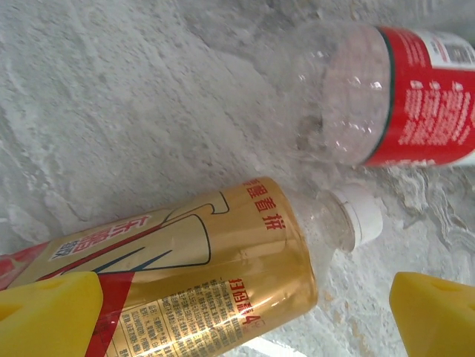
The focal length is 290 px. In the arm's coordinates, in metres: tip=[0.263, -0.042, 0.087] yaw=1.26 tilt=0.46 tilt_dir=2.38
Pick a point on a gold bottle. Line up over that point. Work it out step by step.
Gold bottle: at (185, 274)
Spot straight below the gripper: (238, 274)
Gap right in the picture ≈ -0.018 m
Gap up in the picture ≈ 0.001 m
Picture right, in the arm's axes = (cos(yaw), sin(yaw)) = (cos(1.26), sin(1.26)) = (0.306, 0.952)
Picture up, in the arm's axes = (-sin(yaw), cos(yaw)) = (-0.952, 0.306)
Move = gap right × picture right + gap up × picture up = -0.018 × (0.306, 0.952) + 0.001 × (-0.952, 0.306) = (-0.006, -0.017) m
Target = tip + move = (0.263, -0.042) + (-0.006, -0.017) = (0.257, -0.059) m
Distance to move = √((-0.006)² + (-0.017)²) = 0.018 m
Lined up before moving (within 0.02 m)? 0.018 < 0.02, so yes
